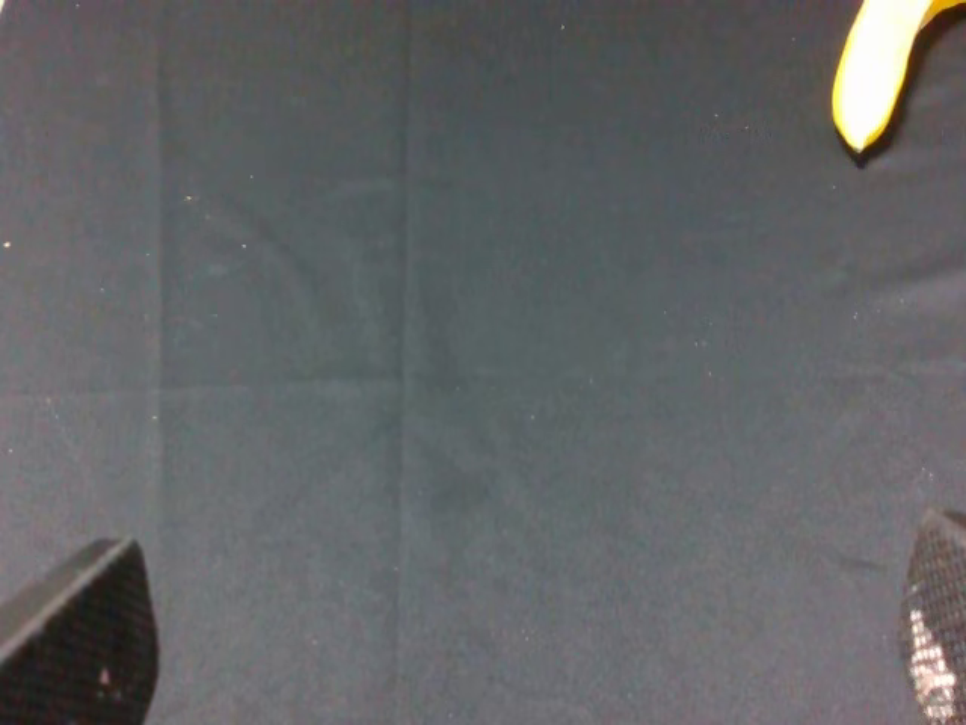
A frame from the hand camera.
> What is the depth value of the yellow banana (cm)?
46.0 centimetres
